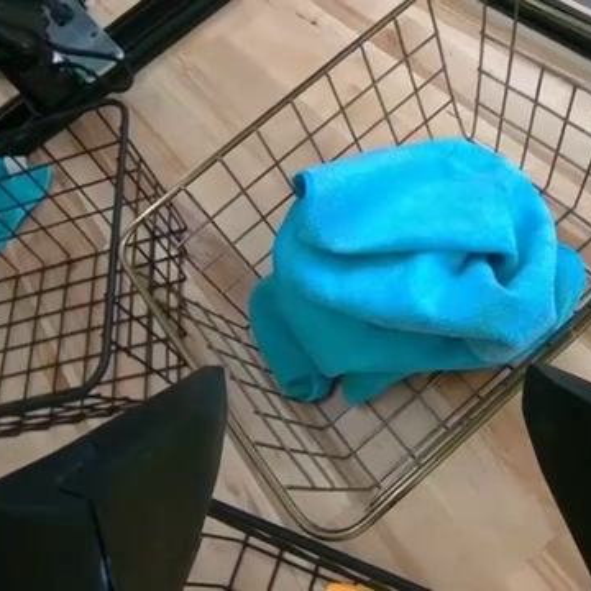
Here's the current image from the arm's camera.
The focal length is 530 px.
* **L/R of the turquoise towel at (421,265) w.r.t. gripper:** right
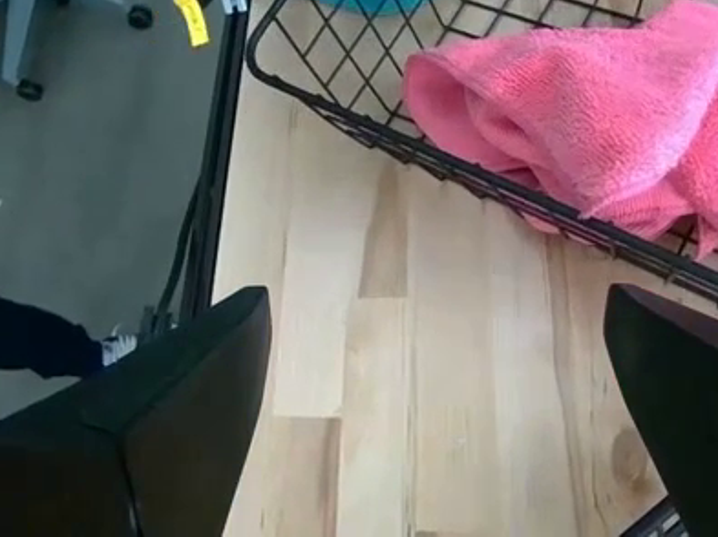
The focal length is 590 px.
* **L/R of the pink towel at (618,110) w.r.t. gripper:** right
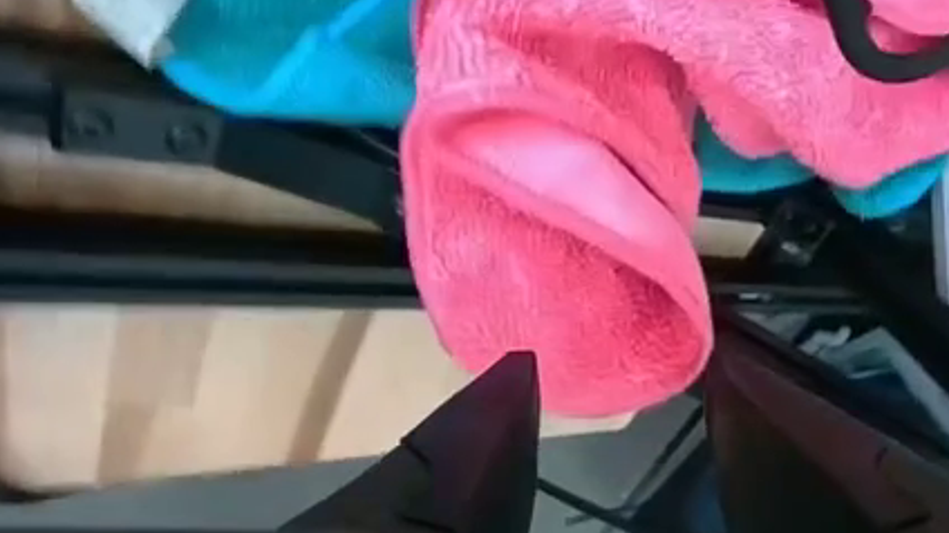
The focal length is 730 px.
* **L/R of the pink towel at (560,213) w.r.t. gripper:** left
